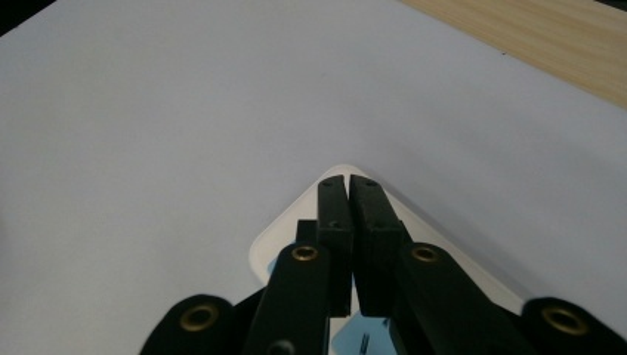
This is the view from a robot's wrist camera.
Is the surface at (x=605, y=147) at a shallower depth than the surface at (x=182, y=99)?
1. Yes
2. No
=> 1
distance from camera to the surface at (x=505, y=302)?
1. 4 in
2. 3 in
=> 1
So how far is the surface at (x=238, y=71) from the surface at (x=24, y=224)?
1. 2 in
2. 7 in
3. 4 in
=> 2
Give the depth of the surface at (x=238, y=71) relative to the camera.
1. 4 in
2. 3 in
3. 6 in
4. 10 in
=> 4
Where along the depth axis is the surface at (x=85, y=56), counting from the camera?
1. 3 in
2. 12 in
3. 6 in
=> 2
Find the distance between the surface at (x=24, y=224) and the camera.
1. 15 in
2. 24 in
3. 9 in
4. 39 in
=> 3
